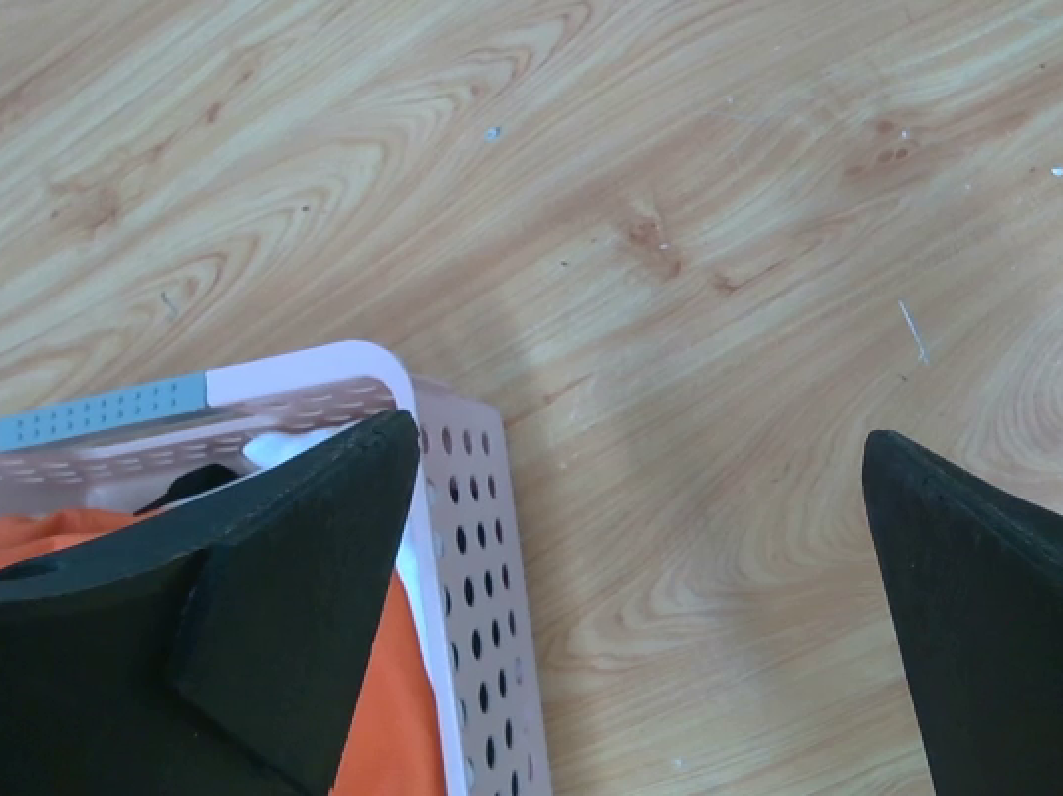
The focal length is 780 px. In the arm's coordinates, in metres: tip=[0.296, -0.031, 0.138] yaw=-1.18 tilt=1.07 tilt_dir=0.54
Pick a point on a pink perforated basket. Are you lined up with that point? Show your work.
Pink perforated basket: at (106, 452)
Where the gripper would land if it went straight down: (732, 458)
Error right in the picture ≈ -0.204 m
Error up in the picture ≈ -0.005 m
Picture right, in the arm's axes = (cos(yaw), sin(yaw)) = (cos(-1.18), sin(-1.18)) = (0.381, -0.925)
Picture up, in the arm's axes = (-sin(yaw), cos(yaw)) = (0.925, 0.381)
Move = error right × picture right + error up × picture up = -0.204 × (0.381, -0.925) + (-0.005) × (0.925, 0.381) = (-0.082, 0.187) m
Goal = tip + move = (0.296, -0.031) + (-0.082, 0.187) = (0.214, 0.156) m
Length of the move = √((-0.082)² + 0.187²) = 0.204 m
Lined up (within 0.02 m)? 0.204 ≥ 0.02, so no
